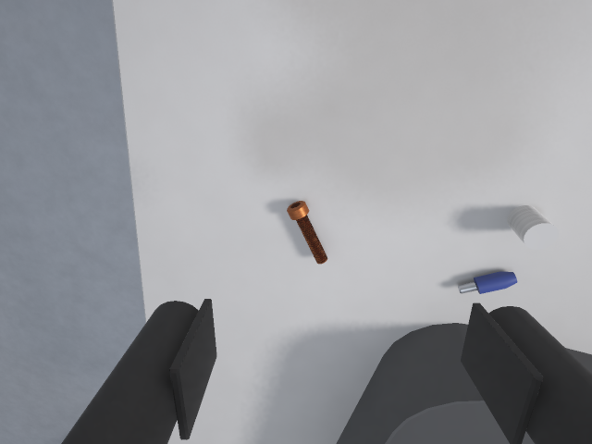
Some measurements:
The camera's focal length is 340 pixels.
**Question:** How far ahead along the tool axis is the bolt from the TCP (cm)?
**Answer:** 11.8

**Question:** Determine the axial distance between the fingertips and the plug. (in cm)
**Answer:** 11.1

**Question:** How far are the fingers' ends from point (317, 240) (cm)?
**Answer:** 12.4

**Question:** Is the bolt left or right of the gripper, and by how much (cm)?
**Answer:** left by 0.7

